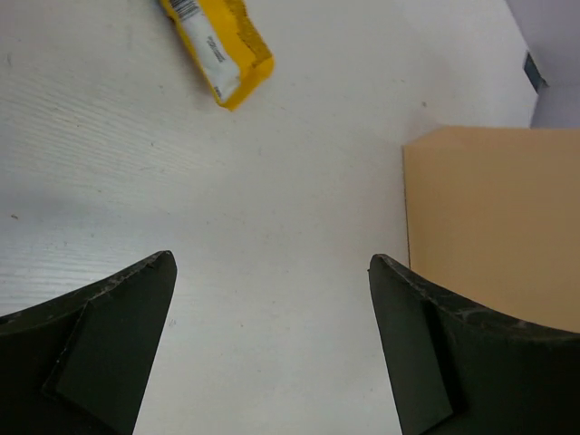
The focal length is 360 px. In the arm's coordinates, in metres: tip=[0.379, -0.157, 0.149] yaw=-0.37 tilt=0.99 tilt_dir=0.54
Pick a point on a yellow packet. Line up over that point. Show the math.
Yellow packet: at (218, 33)
Spot straight below the gripper: (149, 222)
Gap right in the picture ~ 0.038 m
Gap up in the picture ~ 0.121 m
Picture right, in the arm's axes = (cos(yaw), sin(yaw)) = (cos(-0.37), sin(-0.37)) = (0.932, -0.362)
Picture up, in the arm's axes = (-sin(yaw), cos(yaw)) = (0.362, 0.932)
Move = gap right * picture right + gap up * picture up = 0.038 * (0.932, -0.362) + 0.121 * (0.362, 0.932) = (0.079, 0.099) m
Target = tip + move = (0.379, -0.157) + (0.079, 0.099) = (0.458, -0.058) m
Length of the move = sqrt(0.079**2 + 0.099**2) = 0.127 m
Lined up already (within 0.02 m)? 0.127 >= 0.02, so no
